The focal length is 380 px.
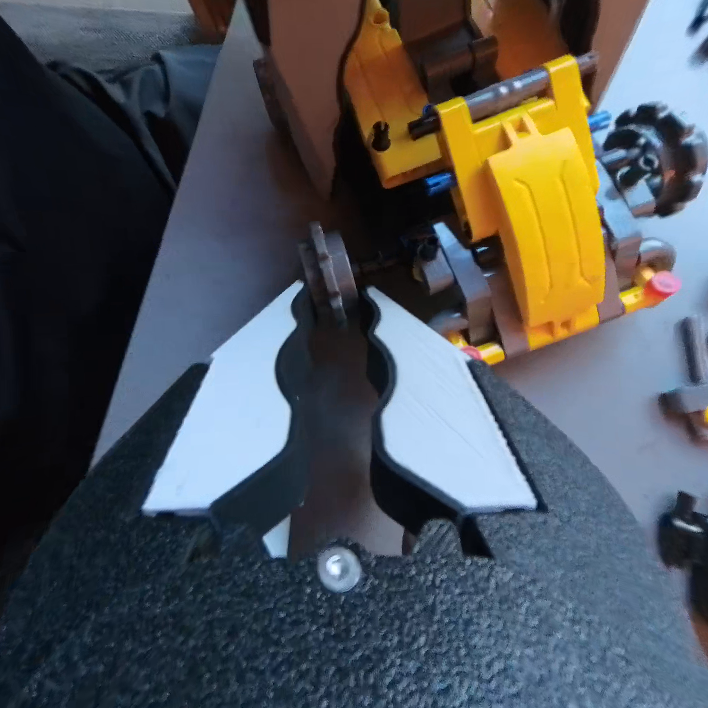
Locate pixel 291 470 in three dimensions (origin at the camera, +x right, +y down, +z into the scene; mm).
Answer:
(-12, 21, 73)

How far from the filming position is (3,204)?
0.542 feet

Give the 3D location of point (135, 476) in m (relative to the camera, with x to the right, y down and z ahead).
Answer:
(-0.039, 0.021, 0.068)

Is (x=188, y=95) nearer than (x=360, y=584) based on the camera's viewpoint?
No

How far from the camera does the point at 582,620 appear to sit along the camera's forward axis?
2.00 inches

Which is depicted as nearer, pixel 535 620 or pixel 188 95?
pixel 535 620

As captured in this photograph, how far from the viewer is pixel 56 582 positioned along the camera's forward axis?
0.06 meters

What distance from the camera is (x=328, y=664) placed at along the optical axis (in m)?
0.05

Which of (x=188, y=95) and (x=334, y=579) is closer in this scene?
(x=334, y=579)

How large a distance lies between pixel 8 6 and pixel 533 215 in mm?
1753

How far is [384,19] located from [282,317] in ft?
0.37

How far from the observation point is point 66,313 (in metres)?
0.20

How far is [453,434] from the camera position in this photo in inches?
3.09

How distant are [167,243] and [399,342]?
0.398 feet

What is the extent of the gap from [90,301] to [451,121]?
20.7 centimetres

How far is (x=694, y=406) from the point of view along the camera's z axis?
13.6 centimetres

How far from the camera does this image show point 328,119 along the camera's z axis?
119 mm

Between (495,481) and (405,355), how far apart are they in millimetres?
38

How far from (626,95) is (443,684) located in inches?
8.45

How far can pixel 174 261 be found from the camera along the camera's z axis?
0.16 metres

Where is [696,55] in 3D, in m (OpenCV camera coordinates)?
(0.147, -0.129, 0.159)
